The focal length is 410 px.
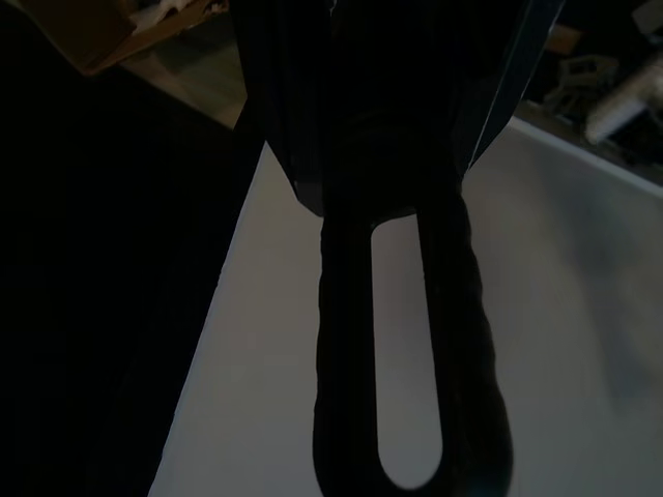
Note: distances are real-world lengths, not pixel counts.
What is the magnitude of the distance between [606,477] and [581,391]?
77 mm

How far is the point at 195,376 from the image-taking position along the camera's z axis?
280 millimetres

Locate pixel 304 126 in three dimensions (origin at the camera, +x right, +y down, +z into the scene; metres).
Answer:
(-0.005, -0.022, 0.069)

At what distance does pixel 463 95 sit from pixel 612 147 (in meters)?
0.78

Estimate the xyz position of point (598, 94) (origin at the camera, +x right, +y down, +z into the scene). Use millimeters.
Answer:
(412, -251, 625)

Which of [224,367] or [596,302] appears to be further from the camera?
[596,302]

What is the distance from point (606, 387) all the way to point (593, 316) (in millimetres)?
85

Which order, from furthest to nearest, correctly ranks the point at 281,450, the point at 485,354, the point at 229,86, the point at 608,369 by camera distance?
1. the point at 229,86
2. the point at 608,369
3. the point at 281,450
4. the point at 485,354

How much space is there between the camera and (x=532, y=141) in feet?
2.02

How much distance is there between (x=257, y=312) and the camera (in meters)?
0.32

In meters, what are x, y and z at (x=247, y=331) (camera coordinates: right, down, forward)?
(-0.063, 0.056, 0.309)

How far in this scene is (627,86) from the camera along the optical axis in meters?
0.61

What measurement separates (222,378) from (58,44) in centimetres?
49.5

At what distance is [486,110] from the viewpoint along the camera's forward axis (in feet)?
0.23

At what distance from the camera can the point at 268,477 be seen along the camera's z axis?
10.44 inches

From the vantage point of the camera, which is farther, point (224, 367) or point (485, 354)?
point (224, 367)

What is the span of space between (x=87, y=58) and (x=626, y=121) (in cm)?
80.6

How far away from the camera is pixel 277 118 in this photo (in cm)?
6.7

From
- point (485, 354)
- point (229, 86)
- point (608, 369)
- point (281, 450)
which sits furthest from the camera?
point (229, 86)

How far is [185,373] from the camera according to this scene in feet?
0.92

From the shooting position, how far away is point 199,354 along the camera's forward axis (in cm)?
28.8

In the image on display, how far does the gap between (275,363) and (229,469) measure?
2.97 inches

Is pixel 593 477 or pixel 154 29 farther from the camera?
pixel 154 29
